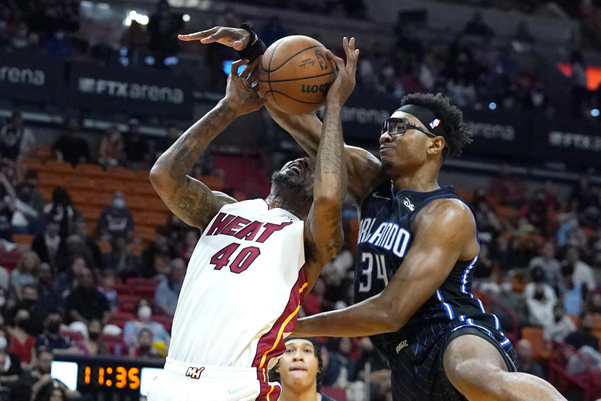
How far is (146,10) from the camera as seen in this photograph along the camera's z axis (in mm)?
16922

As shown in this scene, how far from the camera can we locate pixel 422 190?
4844 mm

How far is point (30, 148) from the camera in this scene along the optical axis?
584 inches

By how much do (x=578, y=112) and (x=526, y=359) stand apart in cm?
957

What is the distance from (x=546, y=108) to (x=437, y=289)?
15.7m

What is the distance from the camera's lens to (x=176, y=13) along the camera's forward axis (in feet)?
54.3

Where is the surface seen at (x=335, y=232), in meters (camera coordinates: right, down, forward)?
(0.17, 0.15, 4.31)

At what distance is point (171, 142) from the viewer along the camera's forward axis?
14.8m

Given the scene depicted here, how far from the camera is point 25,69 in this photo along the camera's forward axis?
1477cm

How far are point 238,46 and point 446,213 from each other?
138 centimetres

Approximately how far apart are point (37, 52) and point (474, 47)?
10048 mm

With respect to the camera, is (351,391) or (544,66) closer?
(351,391)

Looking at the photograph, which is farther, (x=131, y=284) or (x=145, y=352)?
(x=131, y=284)

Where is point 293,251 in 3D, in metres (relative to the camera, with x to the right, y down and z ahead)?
(-0.03, 0.25, 4.35)

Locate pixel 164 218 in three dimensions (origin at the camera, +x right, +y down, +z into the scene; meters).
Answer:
(-2.27, 0.30, 14.77)

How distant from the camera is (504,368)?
4.36m

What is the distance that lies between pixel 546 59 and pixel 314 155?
56.3 ft

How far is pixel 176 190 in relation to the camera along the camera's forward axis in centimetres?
459

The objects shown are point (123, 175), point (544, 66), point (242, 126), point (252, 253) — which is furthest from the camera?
point (544, 66)

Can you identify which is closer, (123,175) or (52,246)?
(52,246)

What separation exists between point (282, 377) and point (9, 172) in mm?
8741

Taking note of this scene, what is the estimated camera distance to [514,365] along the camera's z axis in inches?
177

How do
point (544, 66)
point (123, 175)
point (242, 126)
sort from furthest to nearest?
point (544, 66) → point (242, 126) → point (123, 175)
